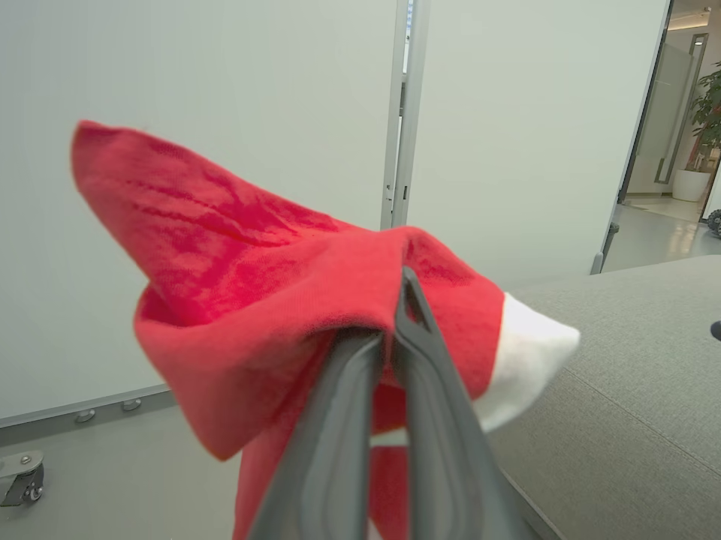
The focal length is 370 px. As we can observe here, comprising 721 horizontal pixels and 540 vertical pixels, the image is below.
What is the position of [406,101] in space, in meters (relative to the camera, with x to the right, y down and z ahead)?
(0.109, -0.389, 0.832)

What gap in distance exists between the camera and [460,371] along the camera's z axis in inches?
3.69

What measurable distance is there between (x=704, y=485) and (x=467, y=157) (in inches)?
31.65

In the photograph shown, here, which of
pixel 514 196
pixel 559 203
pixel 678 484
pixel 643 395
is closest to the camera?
pixel 678 484

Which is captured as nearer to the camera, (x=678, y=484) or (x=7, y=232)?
(x=678, y=484)

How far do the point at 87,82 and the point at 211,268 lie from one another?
0.67m

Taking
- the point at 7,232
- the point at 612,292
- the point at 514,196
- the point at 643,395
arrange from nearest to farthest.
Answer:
the point at 643,395, the point at 7,232, the point at 612,292, the point at 514,196

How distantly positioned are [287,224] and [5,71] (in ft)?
2.28

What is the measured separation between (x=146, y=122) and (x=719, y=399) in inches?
36.19

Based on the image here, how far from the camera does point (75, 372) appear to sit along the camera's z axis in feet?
2.35

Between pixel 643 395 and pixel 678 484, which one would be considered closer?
pixel 678 484

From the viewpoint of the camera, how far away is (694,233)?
3112 mm

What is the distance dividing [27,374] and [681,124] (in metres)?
5.60

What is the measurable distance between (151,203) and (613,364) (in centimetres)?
58.7

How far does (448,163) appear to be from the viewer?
0.94 meters

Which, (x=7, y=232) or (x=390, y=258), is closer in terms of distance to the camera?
(x=390, y=258)

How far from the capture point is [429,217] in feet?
3.21

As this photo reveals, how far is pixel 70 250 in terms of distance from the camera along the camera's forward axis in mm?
642

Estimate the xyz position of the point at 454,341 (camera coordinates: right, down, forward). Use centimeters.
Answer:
(2.5, 1.9, 9.7)

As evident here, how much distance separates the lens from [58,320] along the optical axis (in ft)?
2.20

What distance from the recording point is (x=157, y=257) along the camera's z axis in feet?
0.31

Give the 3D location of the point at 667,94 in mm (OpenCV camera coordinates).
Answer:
(3296, -1892, 3633)

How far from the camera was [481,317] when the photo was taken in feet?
0.33
